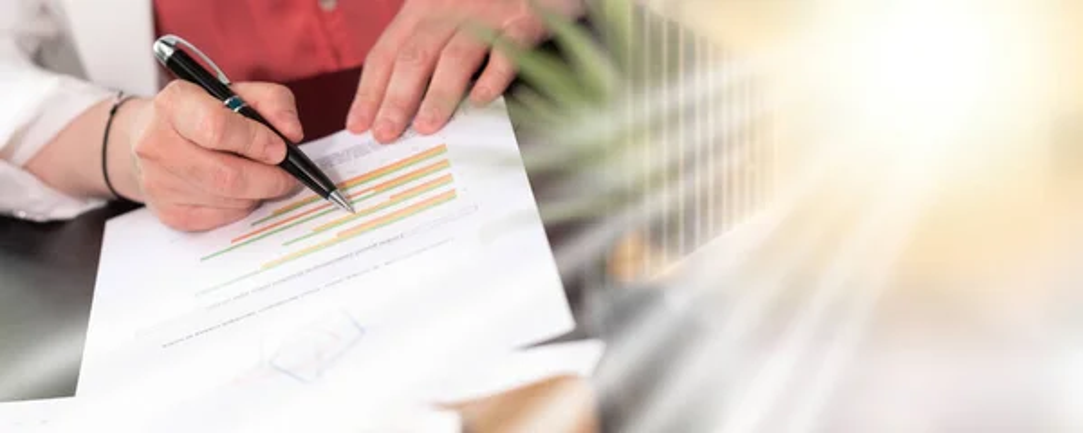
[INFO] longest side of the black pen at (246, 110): 130 mm
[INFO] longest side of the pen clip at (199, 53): 41 mm
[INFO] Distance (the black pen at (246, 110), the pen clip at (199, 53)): 58 mm
